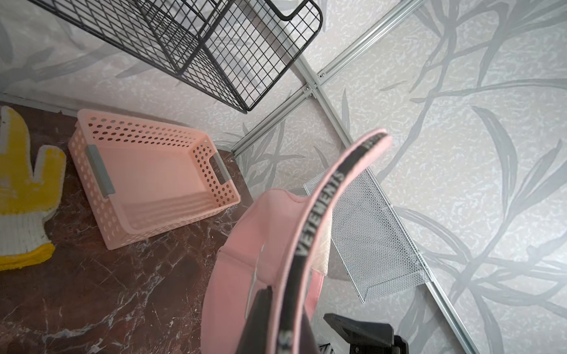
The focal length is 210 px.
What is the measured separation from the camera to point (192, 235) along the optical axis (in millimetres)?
486

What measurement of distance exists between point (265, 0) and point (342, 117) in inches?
18.75

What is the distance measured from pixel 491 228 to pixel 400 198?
0.21 m

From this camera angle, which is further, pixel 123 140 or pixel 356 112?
pixel 356 112

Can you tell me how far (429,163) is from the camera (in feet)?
2.06

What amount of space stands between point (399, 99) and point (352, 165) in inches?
28.18

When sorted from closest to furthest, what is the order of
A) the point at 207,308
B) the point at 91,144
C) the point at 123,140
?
the point at 207,308 → the point at 91,144 → the point at 123,140

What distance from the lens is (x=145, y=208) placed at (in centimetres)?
41.8

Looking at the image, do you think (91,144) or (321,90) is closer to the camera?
(91,144)

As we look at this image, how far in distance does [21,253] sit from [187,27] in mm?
380

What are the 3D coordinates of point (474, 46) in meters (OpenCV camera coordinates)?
(0.517, -0.333, 0.603)

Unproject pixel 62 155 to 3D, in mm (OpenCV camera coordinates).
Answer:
(-355, -32, 337)

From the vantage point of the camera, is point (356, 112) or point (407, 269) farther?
point (356, 112)

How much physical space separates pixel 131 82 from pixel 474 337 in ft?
3.28

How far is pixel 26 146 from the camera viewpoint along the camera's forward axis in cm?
30.6

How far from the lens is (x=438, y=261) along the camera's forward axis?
1.989 feet

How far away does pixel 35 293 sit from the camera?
25.4 cm

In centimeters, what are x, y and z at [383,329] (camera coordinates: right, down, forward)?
(11.8, 17.1, 25.9)

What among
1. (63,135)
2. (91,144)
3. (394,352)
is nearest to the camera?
(394,352)

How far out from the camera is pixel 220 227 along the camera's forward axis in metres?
0.57

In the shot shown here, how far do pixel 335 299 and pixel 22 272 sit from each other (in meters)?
0.72

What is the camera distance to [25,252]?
25.1 centimetres

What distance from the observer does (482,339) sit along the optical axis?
0.56 metres
